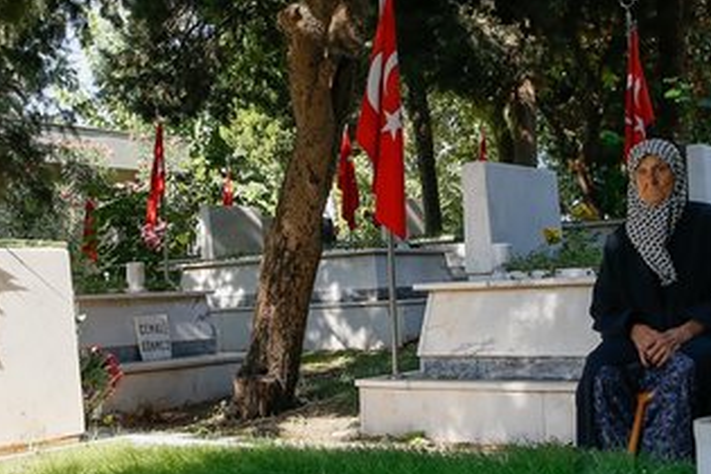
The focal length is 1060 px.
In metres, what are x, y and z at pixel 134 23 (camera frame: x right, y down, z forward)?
(-2.95, -2.84, 14.24)

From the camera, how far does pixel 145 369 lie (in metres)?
9.63

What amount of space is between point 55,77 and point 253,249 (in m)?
3.76

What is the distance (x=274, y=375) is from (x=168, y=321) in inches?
85.9

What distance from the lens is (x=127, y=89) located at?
53.4 ft

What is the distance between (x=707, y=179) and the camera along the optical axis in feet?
34.4

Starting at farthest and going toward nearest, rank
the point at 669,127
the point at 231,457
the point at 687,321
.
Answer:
the point at 669,127 > the point at 687,321 > the point at 231,457

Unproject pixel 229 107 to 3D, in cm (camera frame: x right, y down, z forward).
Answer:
(-204, -208, 1716)

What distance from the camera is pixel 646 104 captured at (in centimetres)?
1252

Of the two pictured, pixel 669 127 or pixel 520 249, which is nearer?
pixel 520 249

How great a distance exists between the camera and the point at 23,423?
439 cm

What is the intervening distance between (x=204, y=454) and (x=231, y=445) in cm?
23

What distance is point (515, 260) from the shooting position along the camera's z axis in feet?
25.3

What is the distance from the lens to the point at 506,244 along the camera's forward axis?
321 inches

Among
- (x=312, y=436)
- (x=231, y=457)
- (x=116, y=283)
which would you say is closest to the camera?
(x=231, y=457)

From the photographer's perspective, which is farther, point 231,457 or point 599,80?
point 599,80

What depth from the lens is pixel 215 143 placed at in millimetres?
20414

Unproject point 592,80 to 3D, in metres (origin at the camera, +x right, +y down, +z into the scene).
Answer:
(4.17, -2.76, 18.85)

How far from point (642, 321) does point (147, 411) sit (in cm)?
617

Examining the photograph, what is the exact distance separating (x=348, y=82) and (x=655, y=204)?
4507 mm

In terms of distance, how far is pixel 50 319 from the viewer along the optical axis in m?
4.57

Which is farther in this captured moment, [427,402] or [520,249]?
[520,249]

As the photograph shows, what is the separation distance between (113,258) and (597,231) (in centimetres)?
646
